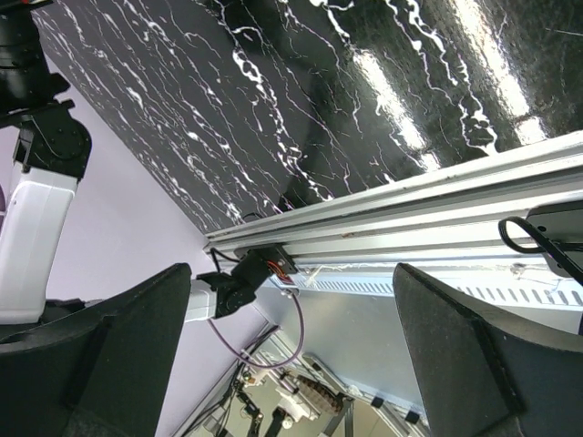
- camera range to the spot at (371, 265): 48.5 cm.
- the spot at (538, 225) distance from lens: 28.0 cm.
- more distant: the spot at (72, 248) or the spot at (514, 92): The spot at (72, 248).
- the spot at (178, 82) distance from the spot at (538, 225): 46.0 cm.
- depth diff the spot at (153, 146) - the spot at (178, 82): 21.6 cm.
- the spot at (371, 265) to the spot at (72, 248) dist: 69.5 cm.
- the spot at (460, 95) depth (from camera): 26.1 cm.
